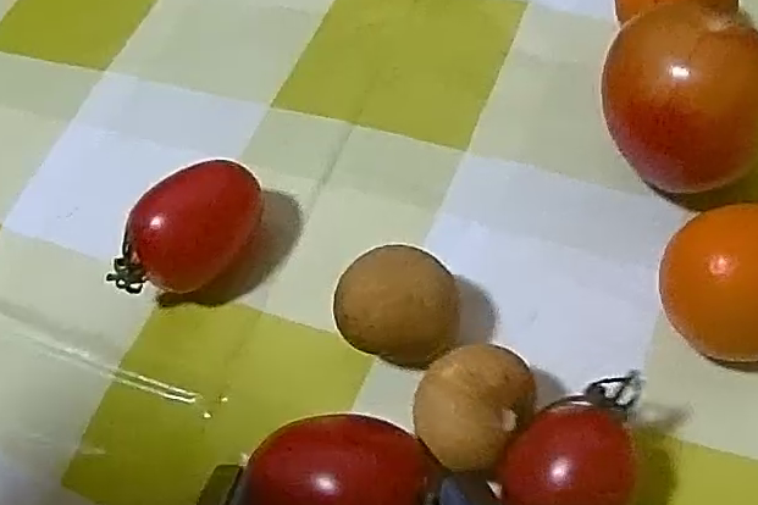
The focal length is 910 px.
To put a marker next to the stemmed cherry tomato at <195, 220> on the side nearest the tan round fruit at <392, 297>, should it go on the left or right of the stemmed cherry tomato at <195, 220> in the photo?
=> right
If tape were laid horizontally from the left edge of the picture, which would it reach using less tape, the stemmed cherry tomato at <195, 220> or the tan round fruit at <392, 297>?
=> the stemmed cherry tomato
